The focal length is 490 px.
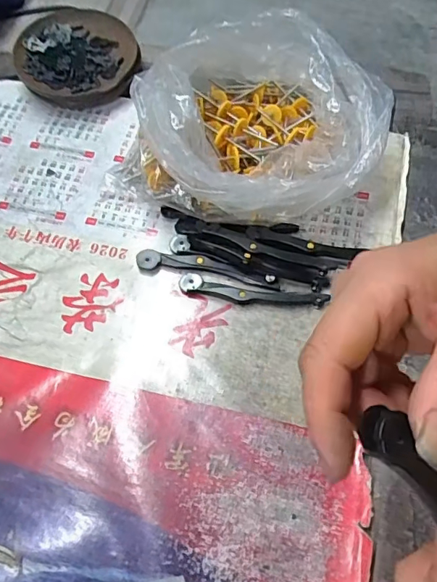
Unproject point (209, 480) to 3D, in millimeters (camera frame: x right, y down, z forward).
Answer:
(-6, 123, 313)

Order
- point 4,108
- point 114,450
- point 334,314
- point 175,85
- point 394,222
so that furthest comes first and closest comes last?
point 4,108 → point 394,222 → point 175,85 → point 114,450 → point 334,314

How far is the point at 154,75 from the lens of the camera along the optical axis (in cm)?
38.4

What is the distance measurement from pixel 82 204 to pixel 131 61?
158 mm

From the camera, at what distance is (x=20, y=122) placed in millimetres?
469

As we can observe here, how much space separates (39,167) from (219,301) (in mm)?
211

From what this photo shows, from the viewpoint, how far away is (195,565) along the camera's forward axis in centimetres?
28.9

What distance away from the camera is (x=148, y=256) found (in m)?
0.389

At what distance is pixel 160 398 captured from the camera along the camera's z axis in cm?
34.0

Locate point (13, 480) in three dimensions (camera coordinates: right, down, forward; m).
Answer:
(-0.135, 0.125, 0.316)

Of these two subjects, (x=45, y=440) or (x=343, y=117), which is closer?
(x=45, y=440)

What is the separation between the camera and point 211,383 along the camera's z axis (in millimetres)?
344

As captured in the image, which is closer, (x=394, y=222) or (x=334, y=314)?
(x=334, y=314)

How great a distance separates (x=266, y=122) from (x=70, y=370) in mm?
255

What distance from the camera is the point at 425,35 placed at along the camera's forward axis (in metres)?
0.511

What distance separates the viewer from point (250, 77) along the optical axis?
43.5 centimetres

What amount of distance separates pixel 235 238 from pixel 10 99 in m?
0.277

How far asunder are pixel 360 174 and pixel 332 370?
0.757 feet

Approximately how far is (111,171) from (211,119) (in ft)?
0.314

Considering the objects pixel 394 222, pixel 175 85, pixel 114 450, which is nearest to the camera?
pixel 114 450

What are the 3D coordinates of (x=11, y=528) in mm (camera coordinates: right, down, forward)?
(-130, 150, 301)

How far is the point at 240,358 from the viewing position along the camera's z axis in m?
0.354

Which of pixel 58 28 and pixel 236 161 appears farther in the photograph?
pixel 58 28
